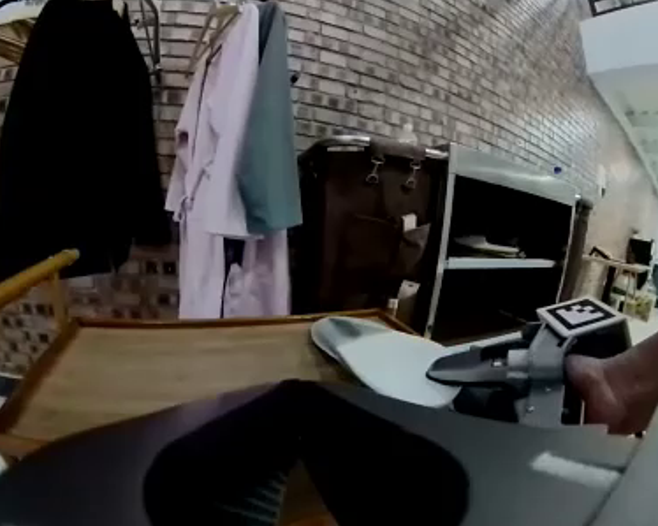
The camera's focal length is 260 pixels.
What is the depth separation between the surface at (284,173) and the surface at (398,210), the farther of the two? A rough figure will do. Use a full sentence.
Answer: The depth of the surface at (398,210) exceeds that of the surface at (284,173) by 6 in.
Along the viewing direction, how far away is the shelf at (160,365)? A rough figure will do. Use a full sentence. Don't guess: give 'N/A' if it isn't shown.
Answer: In camera coordinates, the shelf at (160,365) has a depth of 13 in.
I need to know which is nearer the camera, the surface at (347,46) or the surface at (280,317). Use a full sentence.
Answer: From the camera's viewpoint, the closer of the surface at (347,46) and the surface at (280,317) is the surface at (280,317).
